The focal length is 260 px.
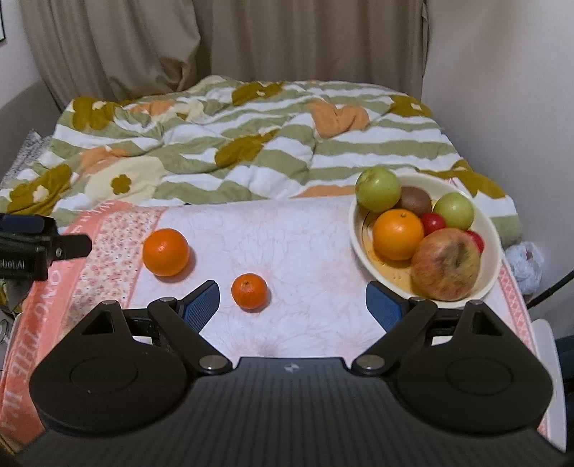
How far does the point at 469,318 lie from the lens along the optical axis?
0.070 meters

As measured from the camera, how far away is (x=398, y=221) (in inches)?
10.28

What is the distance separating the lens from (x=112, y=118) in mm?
823

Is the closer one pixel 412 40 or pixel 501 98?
pixel 501 98

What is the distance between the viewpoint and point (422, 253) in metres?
0.223

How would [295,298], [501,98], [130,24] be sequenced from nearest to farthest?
[295,298] < [501,98] < [130,24]

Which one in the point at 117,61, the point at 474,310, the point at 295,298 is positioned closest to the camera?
the point at 474,310

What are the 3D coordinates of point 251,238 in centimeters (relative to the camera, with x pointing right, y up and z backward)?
(-4.6, -2.1, -32.1)

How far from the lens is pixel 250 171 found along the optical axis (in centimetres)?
62.4

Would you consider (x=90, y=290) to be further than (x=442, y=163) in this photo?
No

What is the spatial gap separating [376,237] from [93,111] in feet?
3.785

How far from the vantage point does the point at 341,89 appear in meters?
1.073

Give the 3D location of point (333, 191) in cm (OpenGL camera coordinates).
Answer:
(9.6, 6.4, -58.0)

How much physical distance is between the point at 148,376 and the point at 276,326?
0.212 meters

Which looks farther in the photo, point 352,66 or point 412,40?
point 352,66

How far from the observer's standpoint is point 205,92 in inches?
41.19

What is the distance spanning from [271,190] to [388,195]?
0.375 meters

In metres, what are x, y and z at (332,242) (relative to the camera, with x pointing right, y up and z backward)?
(0.050, -0.025, -0.312)

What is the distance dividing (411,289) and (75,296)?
1.369 ft

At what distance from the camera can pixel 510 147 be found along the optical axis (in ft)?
2.016

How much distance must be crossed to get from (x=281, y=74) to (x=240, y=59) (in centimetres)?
23.1

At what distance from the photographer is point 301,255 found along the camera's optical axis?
0.302m

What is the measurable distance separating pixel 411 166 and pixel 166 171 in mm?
681
